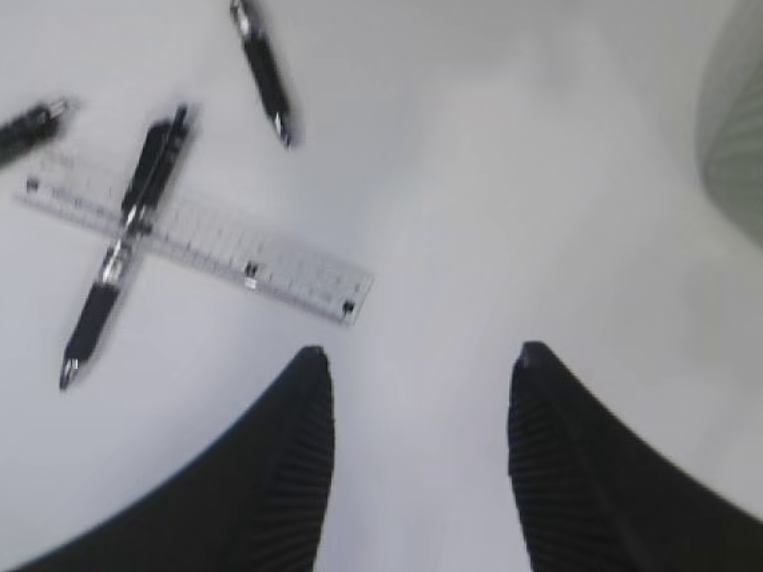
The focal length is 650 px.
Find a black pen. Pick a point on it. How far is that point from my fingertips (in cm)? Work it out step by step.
Where the fingertips would meet: at (418, 363), depth ≈ 12.1 cm
Black pen: at (38, 124), depth ≈ 29.4 cm
Forward = object depth - fingertip depth = 29.4 - 12.1 = 17.3 cm
Right of the fingertips ≈ -17.0 cm
Down from the fingertips ≈ -7.0 cm
Straight-line distance = √(forward² + right² + down²) = √(17.3² + (-17.0)² + (-7.0)²) = 25.2 cm
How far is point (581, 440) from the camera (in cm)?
8.4
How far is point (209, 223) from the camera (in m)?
0.311
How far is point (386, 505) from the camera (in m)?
0.327
